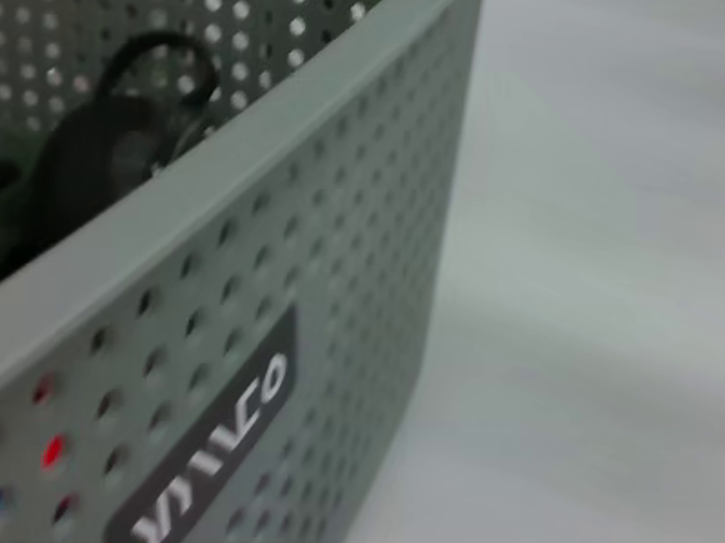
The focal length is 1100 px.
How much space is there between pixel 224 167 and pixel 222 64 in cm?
21.9

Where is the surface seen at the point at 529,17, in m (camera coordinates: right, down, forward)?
(0.094, -0.143, 0.621)

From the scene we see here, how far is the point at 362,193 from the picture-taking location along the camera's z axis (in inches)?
8.47

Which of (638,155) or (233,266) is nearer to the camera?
(233,266)

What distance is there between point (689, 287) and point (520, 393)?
0.098 meters

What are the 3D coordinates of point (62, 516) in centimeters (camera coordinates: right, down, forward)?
(-3.8, 3.1, 14.2)

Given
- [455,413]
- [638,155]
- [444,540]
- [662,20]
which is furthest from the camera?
[662,20]

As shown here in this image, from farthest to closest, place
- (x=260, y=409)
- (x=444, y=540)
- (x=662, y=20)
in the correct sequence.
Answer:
(x=662, y=20), (x=444, y=540), (x=260, y=409)

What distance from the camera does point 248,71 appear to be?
35.3cm

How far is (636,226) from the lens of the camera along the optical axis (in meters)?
0.443

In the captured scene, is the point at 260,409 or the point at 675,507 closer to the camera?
the point at 260,409

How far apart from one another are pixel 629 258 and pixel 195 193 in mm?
308

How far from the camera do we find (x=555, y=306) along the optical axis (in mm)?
390

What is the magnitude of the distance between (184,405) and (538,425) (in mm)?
193

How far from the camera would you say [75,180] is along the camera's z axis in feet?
1.039

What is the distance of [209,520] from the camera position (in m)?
0.183

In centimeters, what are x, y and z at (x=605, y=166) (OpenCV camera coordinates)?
(10.6, -4.6, 48.2)

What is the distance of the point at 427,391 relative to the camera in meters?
0.346

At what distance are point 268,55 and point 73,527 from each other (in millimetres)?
228

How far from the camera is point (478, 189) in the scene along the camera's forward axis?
455 millimetres

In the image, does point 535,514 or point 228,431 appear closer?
point 228,431

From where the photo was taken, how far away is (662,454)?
331 millimetres

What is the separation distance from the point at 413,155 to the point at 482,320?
0.472 ft
